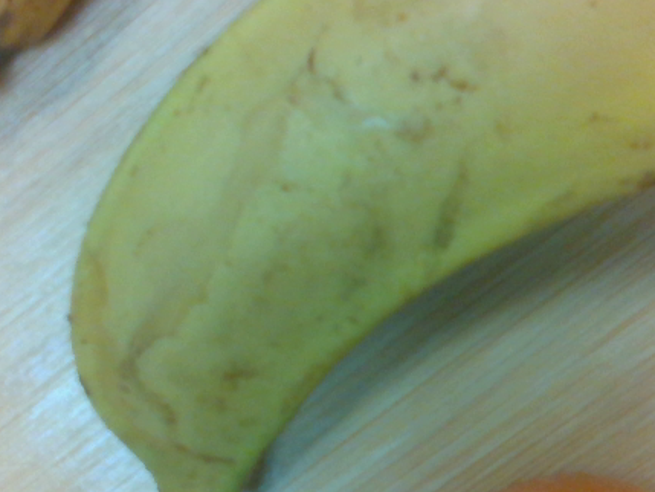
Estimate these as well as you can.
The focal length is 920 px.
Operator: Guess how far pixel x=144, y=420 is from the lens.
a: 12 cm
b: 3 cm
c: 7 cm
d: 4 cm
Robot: a
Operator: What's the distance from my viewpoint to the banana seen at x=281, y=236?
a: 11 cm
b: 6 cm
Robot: a
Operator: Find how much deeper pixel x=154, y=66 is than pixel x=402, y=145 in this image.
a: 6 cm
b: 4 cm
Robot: b
